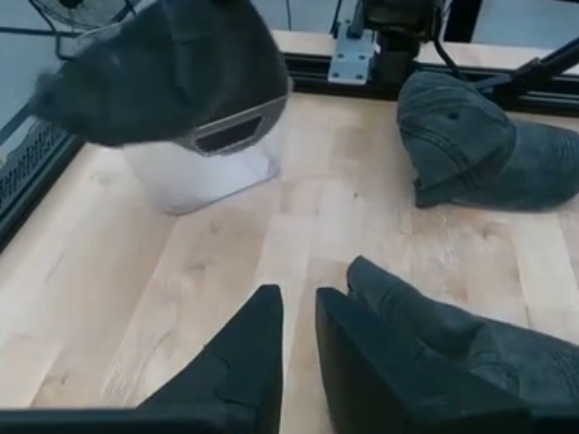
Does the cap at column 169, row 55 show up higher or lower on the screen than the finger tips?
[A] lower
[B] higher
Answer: [B]
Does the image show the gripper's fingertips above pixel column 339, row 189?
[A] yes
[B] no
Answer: [B]
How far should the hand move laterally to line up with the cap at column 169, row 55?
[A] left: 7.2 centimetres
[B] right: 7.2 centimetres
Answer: [A]
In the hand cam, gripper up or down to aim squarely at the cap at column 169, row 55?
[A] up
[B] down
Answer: [A]
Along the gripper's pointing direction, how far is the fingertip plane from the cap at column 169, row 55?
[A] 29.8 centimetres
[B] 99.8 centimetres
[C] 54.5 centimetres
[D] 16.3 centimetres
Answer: [A]
